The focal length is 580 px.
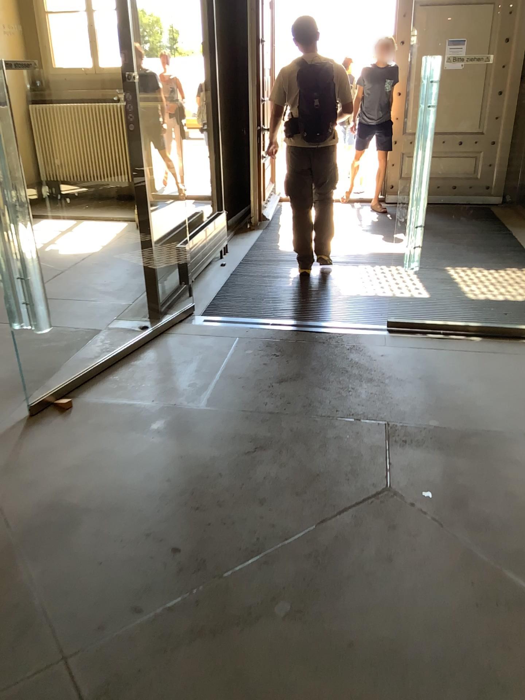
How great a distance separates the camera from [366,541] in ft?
6.52

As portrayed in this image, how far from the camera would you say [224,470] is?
7.78ft

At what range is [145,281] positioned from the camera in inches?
148

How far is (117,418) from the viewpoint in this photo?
2.75 metres

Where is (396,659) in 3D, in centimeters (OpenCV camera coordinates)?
(37, 87, 159)

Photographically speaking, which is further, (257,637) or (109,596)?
(109,596)

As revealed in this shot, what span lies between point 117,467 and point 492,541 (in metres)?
1.45

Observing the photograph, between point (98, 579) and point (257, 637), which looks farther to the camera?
point (98, 579)

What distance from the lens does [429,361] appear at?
3223 millimetres

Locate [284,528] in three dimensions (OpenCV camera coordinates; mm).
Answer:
(82, 657, 2061)

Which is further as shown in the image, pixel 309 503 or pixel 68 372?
pixel 68 372

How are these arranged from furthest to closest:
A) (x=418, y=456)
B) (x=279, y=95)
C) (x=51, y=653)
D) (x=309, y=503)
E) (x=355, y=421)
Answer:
(x=279, y=95) > (x=355, y=421) > (x=418, y=456) > (x=309, y=503) > (x=51, y=653)

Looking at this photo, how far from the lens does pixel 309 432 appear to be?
262 centimetres

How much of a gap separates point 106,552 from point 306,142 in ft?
10.4

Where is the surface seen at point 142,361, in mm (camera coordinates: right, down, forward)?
(-678, 106, 3311)

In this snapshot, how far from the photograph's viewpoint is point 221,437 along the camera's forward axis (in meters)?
2.59

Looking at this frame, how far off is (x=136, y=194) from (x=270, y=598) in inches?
101

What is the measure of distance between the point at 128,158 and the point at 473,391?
7.80 ft

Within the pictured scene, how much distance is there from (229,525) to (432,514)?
732 millimetres

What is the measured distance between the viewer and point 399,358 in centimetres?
326

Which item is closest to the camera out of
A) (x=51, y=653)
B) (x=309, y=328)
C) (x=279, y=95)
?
(x=51, y=653)

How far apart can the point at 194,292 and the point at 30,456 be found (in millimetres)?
2062

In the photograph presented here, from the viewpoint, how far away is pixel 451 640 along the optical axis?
1.65 m
